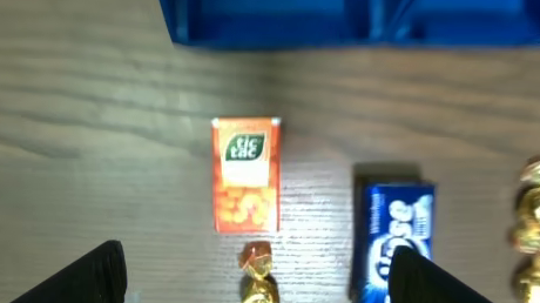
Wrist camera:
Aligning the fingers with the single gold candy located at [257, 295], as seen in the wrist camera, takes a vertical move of 0.106 m down.
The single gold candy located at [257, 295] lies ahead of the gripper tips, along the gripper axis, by 0.080 m.
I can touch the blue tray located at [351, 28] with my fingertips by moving 0.044 m to the right, 0.033 m up and 0.132 m forward.
